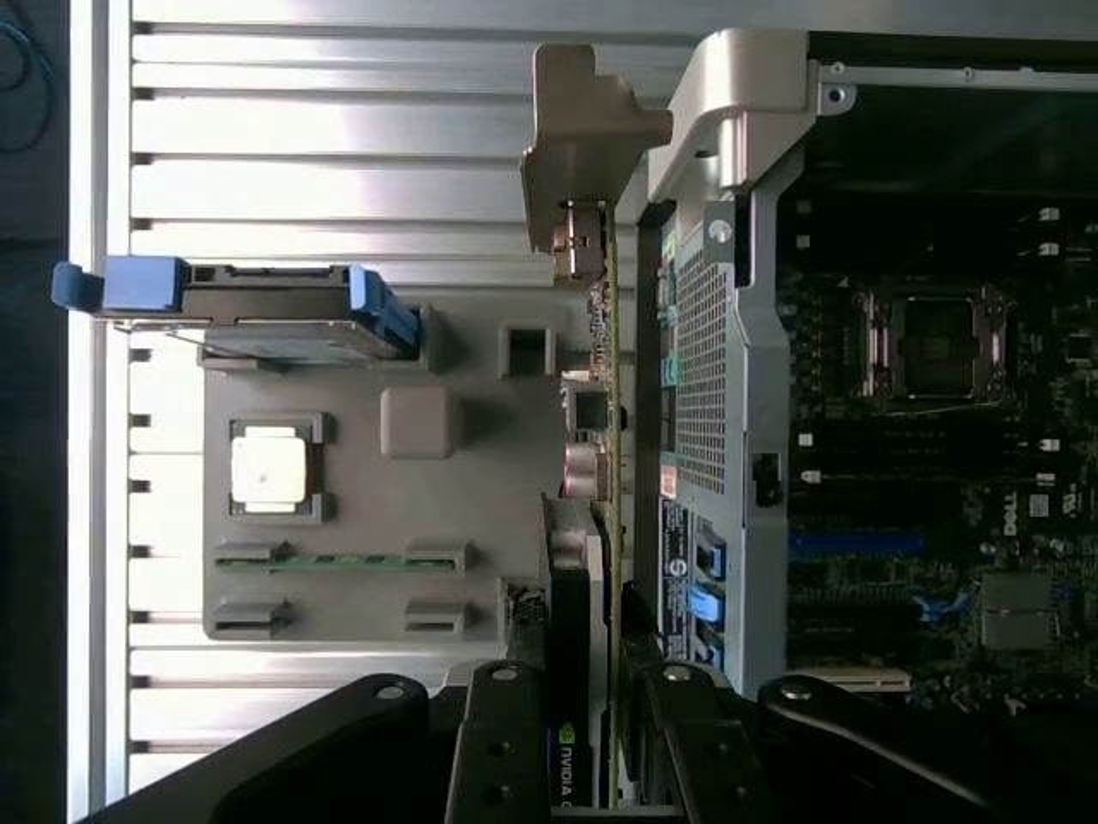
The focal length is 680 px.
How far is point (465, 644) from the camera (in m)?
0.41
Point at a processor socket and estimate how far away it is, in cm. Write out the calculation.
Position in the image: (935, 339)
Edges: (867, 345), (1004, 345)
Size in the image = 1004 - 867 = 137 px
True size: about 8.5 cm
Depth = focal length * true size / size in the image = 680 * 8.5 / 137 = 42.2 cm
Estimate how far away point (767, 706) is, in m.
0.10
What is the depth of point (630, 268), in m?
0.42
